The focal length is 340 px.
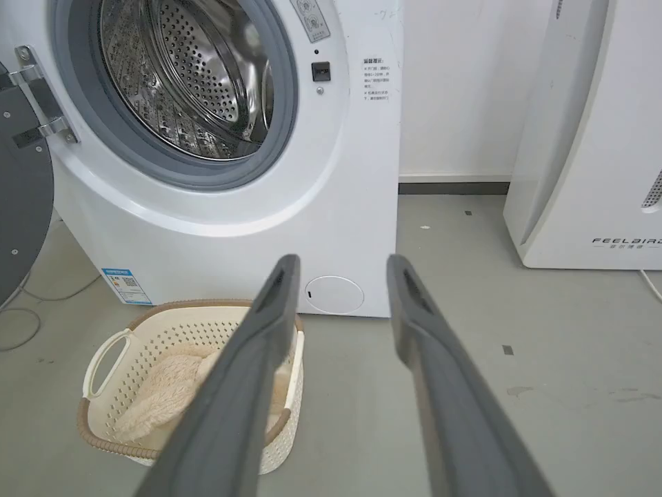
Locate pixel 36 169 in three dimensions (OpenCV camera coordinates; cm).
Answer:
(-42.6, -11.4, 48.5)

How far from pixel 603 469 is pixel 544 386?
0.443 ft

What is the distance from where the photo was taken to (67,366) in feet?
2.301

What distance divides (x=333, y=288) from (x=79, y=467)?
0.507 meters

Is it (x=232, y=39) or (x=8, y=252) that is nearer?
(x=8, y=252)

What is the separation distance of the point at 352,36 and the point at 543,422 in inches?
24.26

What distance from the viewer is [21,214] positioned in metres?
0.474

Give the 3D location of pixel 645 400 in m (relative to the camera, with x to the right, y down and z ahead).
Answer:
(0.514, 0.249, 0.530)

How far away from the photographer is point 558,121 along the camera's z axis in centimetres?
58.4

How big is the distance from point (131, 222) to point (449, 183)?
0.824 meters

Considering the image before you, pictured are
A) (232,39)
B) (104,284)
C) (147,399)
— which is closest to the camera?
(147,399)

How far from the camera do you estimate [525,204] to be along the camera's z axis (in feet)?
2.428

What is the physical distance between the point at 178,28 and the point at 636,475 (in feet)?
3.572

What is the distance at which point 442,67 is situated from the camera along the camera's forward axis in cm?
80.7

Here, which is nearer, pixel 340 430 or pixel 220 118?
pixel 340 430

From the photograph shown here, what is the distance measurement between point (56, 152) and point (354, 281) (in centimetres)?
53.0

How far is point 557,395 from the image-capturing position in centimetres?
55.7

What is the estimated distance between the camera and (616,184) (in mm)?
587

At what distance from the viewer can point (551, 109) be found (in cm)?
60.8

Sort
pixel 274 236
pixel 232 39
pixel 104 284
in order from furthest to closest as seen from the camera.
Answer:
pixel 104 284, pixel 232 39, pixel 274 236

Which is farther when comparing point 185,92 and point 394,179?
point 185,92

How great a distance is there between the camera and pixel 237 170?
1.719 feet

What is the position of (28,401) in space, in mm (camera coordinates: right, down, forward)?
(-584, 295, 645)
